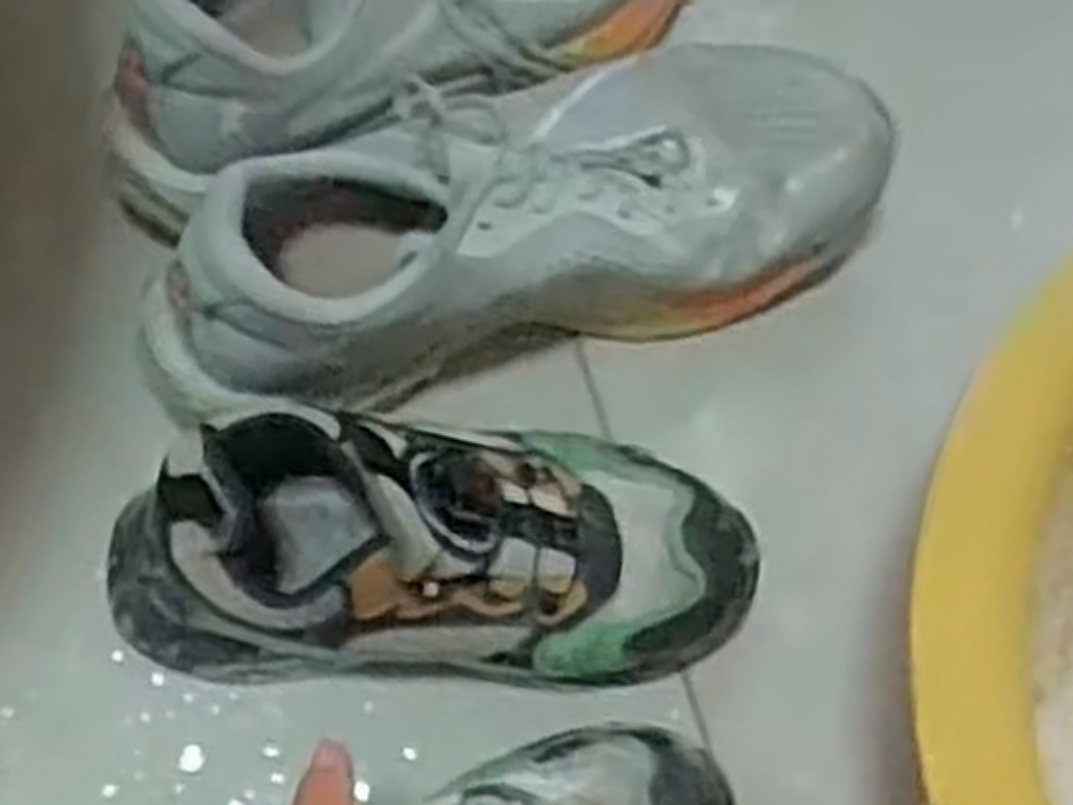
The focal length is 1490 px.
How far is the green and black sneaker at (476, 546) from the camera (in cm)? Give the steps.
Edges: (108, 550), (761, 558)
True size across the line of sight: about 22.3 cm
Apparent size = sqrt((761 - 108)^2 + (558 - 550)^2) = 653 px
Depth = focal length * true size / apparent size = 1490 * 22.3 / 653 = 50.9 cm
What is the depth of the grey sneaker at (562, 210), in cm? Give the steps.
Edges: (148, 314), (894, 132)
True size across the line of sight: about 28.7 cm
Apparent size = sqrt((894 - 148)^2 + (314 - 132)^2) = 768 px
Depth = focal length * true size / apparent size = 1490 * 28.7 / 768 = 55.7 cm
